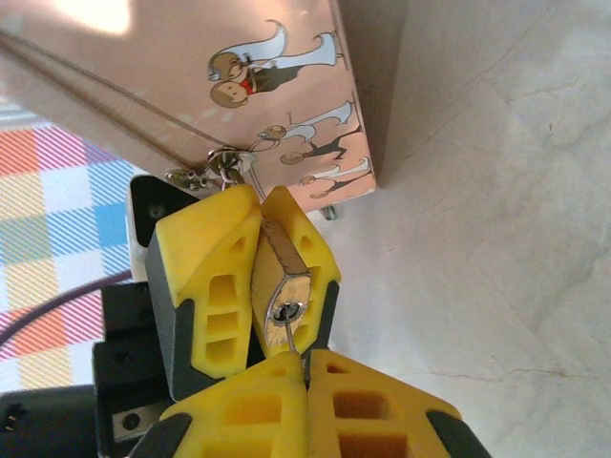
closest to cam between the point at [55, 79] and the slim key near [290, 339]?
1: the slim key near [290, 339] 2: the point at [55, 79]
2
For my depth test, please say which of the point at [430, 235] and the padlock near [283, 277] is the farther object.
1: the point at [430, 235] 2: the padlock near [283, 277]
1
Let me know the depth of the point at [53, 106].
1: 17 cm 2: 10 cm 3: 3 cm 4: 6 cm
2
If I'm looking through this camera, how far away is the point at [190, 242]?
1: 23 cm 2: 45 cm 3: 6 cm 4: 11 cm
4
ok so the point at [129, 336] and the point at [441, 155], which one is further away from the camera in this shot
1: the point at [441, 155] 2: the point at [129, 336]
1
